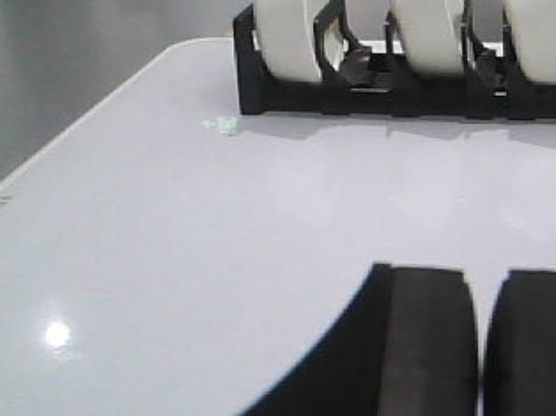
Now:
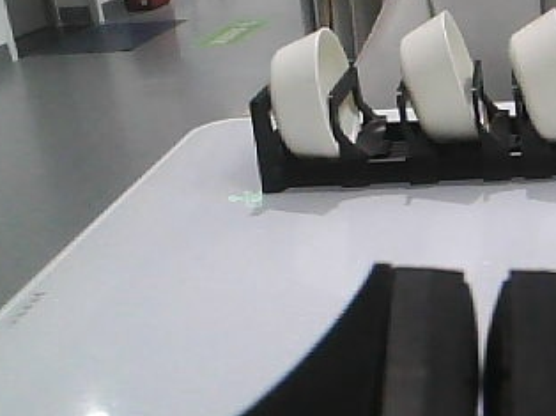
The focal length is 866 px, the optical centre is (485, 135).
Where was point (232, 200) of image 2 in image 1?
[206, 125]
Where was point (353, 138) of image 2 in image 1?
[336, 66]
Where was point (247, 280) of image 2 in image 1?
[220, 200]
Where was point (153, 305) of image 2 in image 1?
[123, 217]
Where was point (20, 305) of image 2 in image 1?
out of view
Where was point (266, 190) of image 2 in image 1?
[244, 111]
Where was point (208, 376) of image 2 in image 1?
[176, 291]
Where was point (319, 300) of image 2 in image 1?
[293, 224]
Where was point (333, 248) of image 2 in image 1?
[310, 174]
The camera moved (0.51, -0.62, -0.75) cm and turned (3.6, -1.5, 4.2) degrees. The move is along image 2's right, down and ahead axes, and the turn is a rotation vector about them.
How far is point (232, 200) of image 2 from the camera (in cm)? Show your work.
Match in image 1: (206, 125)
Lens distortion: small
Without the rotation = (206, 125) rotated by (-3.6, 1.5, -4.2) degrees = (232, 199)
Parallax in y = 199 - 200 = -1 px, too small to triangulate
Estimated depth ≈ 71.5 cm
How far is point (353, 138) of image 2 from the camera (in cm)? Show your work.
Match in image 1: (336, 66)
Lens distortion: small
Without the rotation = (336, 66) rotated by (-3.6, 1.5, -4.2) degrees = (357, 131)
Parallax in y = 131 - 138 = -7 px, too small to triangulate
Estimated depth ≈ 76.4 cm
